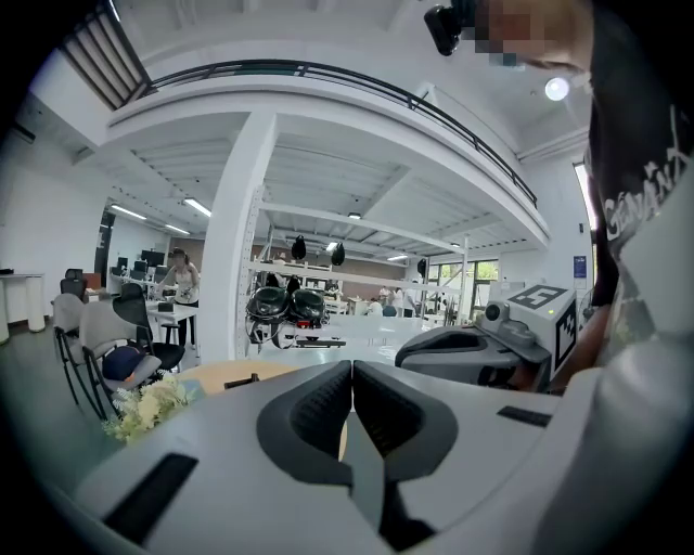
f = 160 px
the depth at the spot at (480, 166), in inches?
I'd estimate 55.5 in.
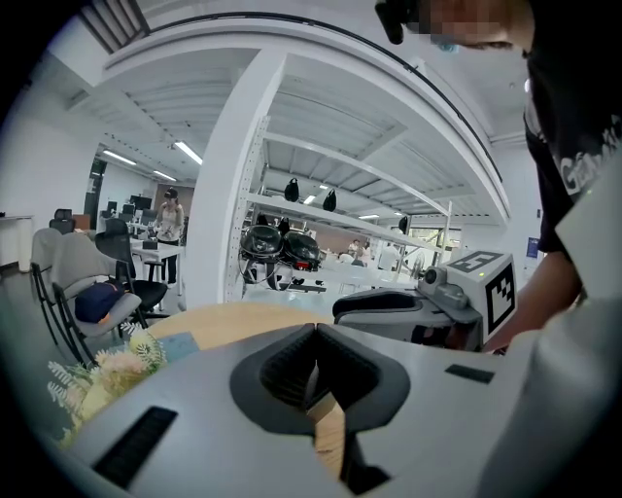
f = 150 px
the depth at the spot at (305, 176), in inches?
I'd estimate 56.5 in.
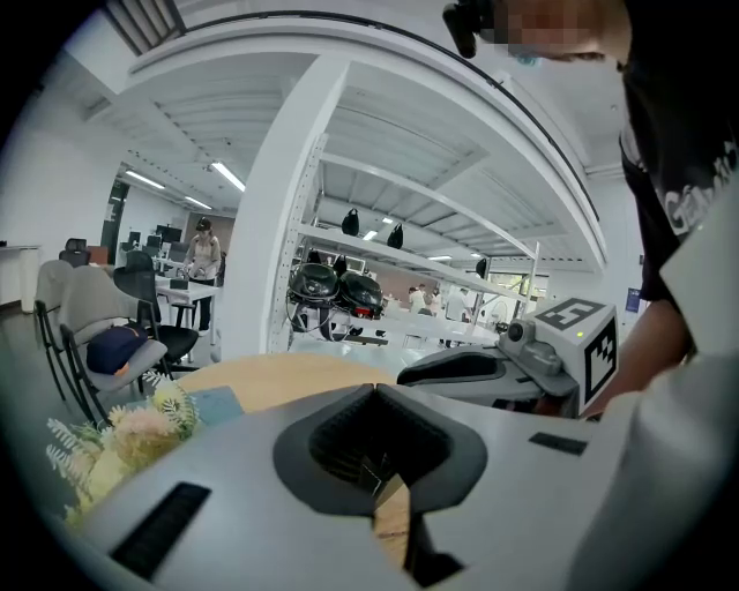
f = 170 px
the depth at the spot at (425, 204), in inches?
I'd estimate 44.3 in.
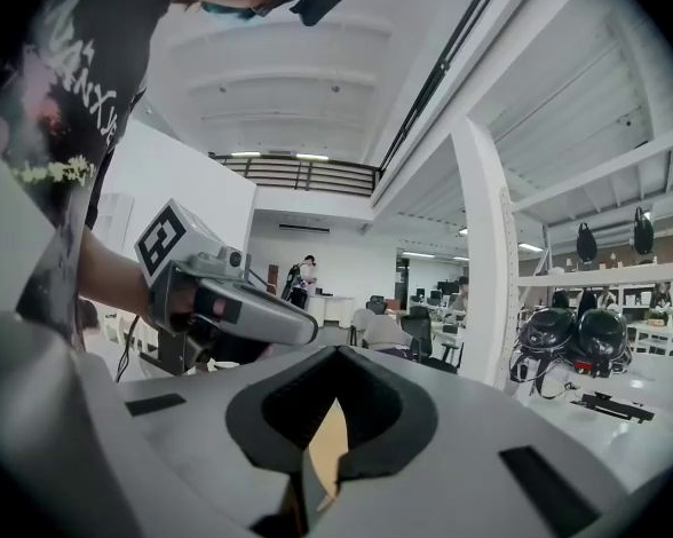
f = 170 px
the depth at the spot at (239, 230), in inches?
I'd estimate 64.0 in.
